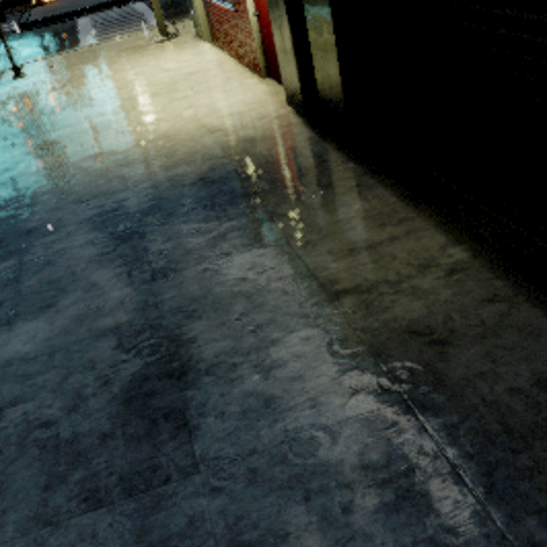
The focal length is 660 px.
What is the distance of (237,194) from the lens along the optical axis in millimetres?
7092

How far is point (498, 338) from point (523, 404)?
0.62 metres

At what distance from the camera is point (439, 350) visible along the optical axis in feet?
13.4

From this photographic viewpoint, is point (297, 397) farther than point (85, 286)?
No

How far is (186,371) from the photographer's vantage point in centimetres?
448

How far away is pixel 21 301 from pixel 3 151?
5721 millimetres

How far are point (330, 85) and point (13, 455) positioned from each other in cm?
579

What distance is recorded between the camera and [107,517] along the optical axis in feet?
11.3

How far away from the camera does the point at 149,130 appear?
395 inches

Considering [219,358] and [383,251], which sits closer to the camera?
[219,358]

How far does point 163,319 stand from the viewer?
16.9ft

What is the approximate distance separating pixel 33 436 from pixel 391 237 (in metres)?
3.17

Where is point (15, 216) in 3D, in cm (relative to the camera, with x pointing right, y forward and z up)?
(-307, 796, 63)

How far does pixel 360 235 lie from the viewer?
5.67 metres

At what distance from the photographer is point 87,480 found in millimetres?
3742

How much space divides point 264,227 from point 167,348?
6.18 ft

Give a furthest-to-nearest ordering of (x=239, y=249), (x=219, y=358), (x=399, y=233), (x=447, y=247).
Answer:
(x=239, y=249)
(x=399, y=233)
(x=447, y=247)
(x=219, y=358)

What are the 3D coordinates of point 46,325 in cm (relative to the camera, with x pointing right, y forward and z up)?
(-188, 546, -46)

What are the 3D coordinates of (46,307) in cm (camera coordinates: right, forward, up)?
(-197, 575, -32)

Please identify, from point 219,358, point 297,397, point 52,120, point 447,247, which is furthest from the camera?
point 52,120

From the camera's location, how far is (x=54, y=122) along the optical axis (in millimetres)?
11813

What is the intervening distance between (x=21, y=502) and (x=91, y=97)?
34.6 ft

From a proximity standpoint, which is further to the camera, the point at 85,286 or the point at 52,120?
the point at 52,120
